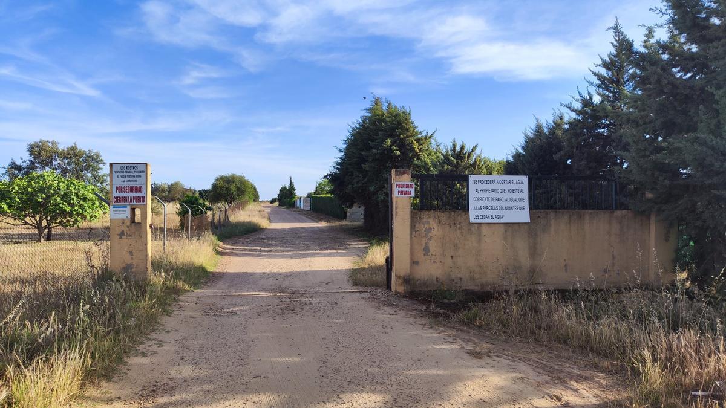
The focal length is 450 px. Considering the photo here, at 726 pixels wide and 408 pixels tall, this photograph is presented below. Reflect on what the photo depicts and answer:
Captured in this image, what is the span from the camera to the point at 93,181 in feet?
119

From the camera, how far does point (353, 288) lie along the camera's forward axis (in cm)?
936

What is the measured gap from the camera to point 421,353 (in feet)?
17.4

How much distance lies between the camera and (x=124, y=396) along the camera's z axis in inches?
160

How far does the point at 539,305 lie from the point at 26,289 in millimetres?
7890

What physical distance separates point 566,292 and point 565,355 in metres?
3.85

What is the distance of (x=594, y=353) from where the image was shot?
544cm

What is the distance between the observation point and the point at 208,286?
9617 mm

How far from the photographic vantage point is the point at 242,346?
552 cm

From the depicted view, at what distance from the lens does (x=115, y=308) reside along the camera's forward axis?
6203 millimetres

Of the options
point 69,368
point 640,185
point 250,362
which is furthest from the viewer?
point 640,185

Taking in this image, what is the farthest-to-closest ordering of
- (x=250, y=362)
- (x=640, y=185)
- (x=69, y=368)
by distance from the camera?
(x=640, y=185), (x=250, y=362), (x=69, y=368)

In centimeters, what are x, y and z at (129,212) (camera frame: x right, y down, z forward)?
(-440, 16, 841)

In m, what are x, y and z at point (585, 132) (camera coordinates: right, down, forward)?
(7.05, -2.26, 14.09)

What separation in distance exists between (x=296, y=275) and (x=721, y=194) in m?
8.59

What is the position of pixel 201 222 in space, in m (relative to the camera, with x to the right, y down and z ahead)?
(-9.00, 1.01, 24.78)

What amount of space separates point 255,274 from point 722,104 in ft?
32.6

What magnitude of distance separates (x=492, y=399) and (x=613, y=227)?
675 cm

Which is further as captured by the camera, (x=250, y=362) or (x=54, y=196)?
(x=54, y=196)

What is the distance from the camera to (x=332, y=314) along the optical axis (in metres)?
7.16

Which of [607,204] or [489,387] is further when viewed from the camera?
[607,204]

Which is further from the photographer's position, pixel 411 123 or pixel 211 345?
pixel 411 123

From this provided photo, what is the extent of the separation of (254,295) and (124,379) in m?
4.24
